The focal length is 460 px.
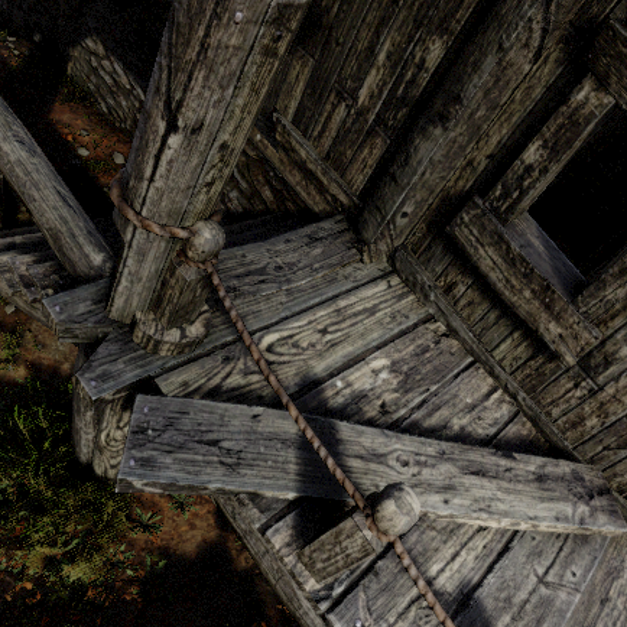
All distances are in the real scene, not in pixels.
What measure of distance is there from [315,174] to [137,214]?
2.36 m

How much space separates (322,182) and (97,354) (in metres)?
2.52

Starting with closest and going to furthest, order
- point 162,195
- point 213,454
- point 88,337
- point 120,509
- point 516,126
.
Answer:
point 162,195 < point 213,454 < point 88,337 < point 516,126 < point 120,509

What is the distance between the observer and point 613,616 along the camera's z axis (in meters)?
2.81

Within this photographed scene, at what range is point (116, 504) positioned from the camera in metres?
4.10

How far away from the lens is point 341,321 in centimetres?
343

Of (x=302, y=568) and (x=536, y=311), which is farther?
(x=536, y=311)

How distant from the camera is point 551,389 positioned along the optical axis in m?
3.47

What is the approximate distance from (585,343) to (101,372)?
3100 mm

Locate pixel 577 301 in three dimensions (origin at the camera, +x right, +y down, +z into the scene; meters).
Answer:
(1.81, -0.07, 3.18)

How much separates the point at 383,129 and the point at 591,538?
133 inches

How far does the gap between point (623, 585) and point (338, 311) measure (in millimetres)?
2775

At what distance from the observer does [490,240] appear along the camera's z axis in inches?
135

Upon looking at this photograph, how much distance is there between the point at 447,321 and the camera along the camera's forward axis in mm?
3858

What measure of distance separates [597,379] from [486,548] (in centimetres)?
146

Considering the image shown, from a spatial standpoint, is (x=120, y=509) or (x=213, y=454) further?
(x=120, y=509)

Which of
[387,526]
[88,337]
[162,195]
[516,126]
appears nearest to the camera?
[387,526]

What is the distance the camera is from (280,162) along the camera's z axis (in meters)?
4.52

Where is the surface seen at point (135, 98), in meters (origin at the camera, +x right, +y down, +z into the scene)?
(-2.11, -2.50, 5.85)

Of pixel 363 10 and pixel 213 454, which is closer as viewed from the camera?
pixel 213 454

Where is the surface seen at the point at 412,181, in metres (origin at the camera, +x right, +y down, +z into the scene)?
(0.75, -0.97, 3.61)

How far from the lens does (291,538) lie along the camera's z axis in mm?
2326

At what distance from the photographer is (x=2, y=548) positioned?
3512 millimetres
